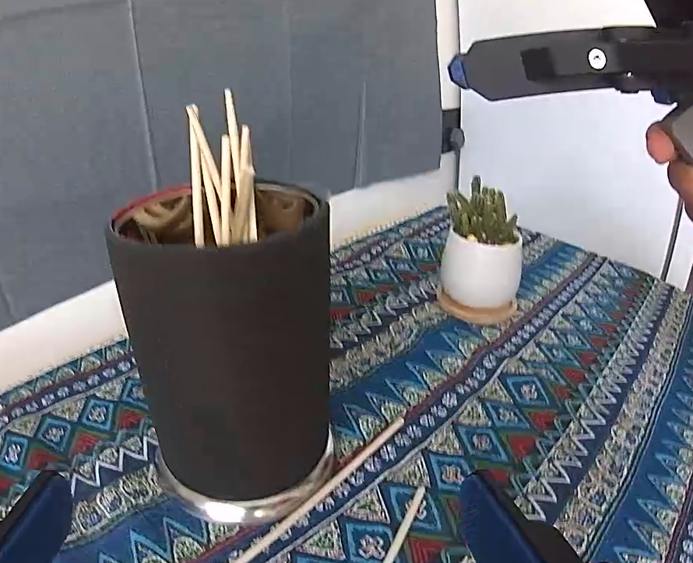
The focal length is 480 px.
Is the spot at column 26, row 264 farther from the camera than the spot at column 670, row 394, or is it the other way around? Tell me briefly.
The spot at column 26, row 264.

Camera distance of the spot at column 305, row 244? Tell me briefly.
20.0cm or so.

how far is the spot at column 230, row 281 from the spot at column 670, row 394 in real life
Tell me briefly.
Roughly 38.8cm in a straight line.

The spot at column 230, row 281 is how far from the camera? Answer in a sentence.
The camera is 18.2cm from the spot at column 230, row 281.

